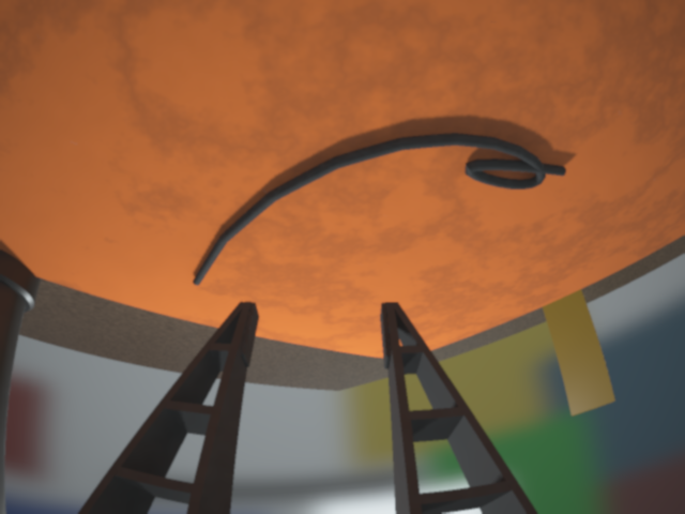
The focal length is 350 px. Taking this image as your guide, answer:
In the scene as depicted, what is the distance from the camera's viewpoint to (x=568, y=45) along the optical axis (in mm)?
103

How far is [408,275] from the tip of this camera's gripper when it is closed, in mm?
142

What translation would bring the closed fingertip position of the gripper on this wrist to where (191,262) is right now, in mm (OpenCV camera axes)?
(-88, -16, 83)

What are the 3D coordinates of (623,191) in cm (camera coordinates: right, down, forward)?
(19.4, -4.5, 18.8)

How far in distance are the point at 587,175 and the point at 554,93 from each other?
7.5 centimetres

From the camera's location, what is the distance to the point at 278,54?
0.346ft

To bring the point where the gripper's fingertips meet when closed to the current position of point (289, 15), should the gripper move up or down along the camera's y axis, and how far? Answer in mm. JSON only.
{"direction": "up", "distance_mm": 96}

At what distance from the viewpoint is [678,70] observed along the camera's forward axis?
0.335 ft

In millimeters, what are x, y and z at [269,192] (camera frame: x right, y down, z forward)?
(-35, -31, 163)

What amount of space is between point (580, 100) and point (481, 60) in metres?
0.059

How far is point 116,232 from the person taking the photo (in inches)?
6.93

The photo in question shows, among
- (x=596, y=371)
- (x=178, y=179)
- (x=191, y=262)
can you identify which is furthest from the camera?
(x=596, y=371)

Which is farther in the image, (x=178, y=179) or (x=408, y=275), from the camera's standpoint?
(x=408, y=275)

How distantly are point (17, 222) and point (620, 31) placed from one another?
1.064 feet

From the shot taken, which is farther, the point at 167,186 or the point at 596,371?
the point at 596,371

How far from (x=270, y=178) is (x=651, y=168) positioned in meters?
0.240

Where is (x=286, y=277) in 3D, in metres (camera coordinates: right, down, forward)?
(-0.039, 0.014, 0.242)

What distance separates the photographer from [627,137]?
14.6 cm

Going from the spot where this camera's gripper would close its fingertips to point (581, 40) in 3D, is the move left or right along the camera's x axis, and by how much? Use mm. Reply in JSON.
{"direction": "right", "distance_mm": 104}

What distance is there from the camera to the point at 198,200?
0.540 ft

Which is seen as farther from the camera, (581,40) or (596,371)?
(596,371)

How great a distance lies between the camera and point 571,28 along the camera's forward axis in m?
0.096

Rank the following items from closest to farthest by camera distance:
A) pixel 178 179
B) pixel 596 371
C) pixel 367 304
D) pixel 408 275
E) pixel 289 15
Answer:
pixel 289 15, pixel 178 179, pixel 408 275, pixel 367 304, pixel 596 371

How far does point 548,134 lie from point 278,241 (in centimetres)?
15.7

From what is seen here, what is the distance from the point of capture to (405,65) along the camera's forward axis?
114mm

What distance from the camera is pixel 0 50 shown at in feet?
0.233

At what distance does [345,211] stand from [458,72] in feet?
0.305
